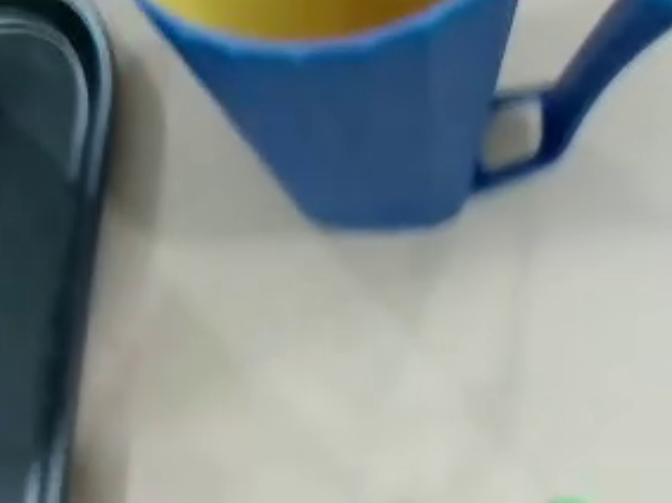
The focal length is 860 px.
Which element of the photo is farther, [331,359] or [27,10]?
[27,10]

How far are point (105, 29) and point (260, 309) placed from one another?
0.345 feet

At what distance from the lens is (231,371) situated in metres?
0.240

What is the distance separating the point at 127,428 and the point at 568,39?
17.8 cm

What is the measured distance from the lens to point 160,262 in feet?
0.832

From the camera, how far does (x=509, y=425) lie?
223mm

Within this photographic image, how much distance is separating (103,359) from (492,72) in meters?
0.144

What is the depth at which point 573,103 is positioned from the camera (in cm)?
20.9

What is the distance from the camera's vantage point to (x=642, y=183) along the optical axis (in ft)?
0.784

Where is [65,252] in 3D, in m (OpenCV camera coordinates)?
(-0.083, 0.000, 0.254)

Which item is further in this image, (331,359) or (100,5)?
(100,5)

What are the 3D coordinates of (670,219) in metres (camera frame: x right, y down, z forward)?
(0.096, -0.010, 0.234)

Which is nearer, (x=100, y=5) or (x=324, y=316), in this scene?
(x=324, y=316)

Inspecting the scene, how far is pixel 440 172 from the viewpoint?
0.651ft

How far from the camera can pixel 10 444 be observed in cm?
23.8

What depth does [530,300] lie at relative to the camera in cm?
23.3

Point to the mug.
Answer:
(345, 15)

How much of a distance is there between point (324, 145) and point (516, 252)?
0.285ft
